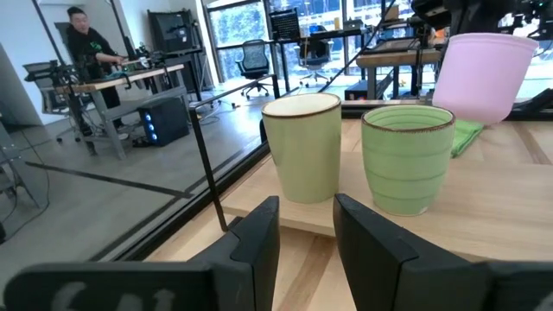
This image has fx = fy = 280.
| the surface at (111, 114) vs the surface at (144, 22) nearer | The surface at (111, 114). |
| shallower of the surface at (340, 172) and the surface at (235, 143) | The surface at (340, 172). |
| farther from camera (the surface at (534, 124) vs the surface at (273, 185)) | The surface at (534, 124). |
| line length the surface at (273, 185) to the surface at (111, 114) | 10.7 feet. |
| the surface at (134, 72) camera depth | 10.4 feet. |
